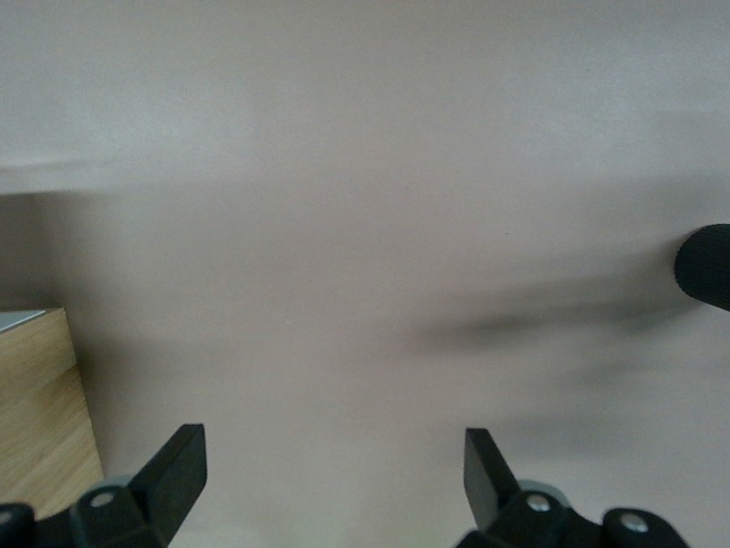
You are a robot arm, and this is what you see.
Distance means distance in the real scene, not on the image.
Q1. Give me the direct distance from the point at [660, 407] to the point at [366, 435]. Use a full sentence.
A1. The straight-line distance between the point at [660, 407] and the point at [366, 435] is 38.9cm.

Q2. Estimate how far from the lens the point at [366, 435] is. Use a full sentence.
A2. The point at [366, 435] has a depth from the camera of 58.3cm.

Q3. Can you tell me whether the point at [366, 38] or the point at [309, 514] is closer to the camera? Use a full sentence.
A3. Of the point at [366, 38] and the point at [309, 514], the one in front from the camera's view is the point at [366, 38].

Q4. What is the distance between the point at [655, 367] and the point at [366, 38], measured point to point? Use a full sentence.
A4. As the crow flies, the point at [655, 367] to the point at [366, 38] is 53.4cm.

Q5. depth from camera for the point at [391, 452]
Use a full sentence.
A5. In camera coordinates, the point at [391, 452] has a depth of 58.9cm.

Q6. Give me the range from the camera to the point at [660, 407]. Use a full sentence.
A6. The point at [660, 407] sits 57.5cm from the camera.

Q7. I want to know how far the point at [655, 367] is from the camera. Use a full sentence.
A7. The point at [655, 367] lies at roughly 56.3cm from the camera.

